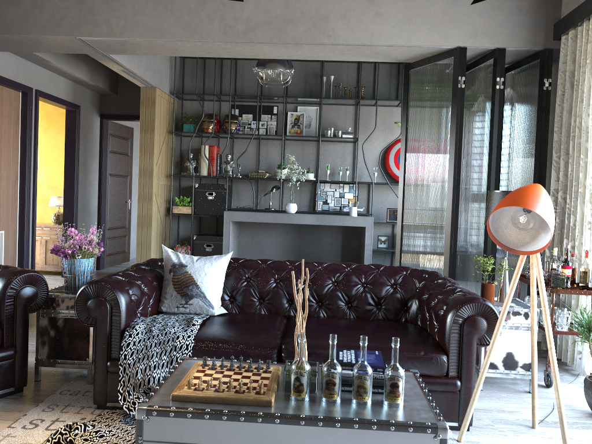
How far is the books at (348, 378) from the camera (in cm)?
245.1
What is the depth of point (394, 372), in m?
2.145
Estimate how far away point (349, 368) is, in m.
2.425
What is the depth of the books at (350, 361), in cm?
244.9
